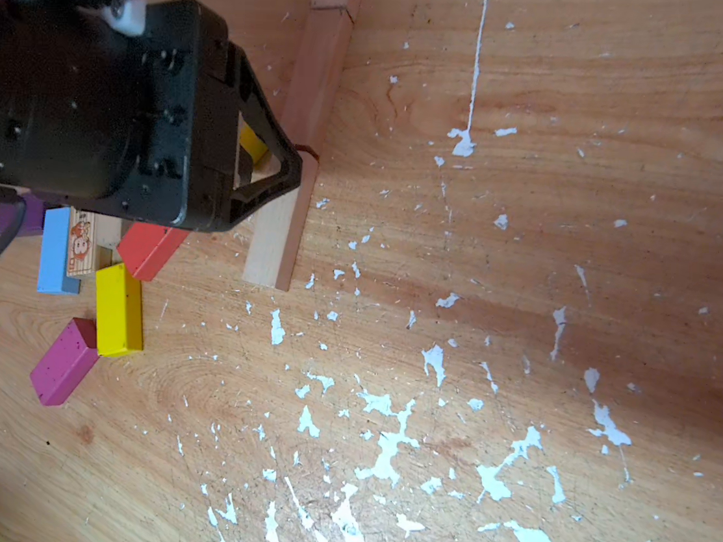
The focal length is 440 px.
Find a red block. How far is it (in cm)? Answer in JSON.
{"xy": [149, 245], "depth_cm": 29.3}
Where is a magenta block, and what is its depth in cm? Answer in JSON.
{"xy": [71, 356], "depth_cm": 31.4}
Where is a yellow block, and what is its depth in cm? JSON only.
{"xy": [119, 291], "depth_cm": 30.3}
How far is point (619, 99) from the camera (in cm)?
20.2
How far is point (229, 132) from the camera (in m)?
0.159
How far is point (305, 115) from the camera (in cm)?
26.1
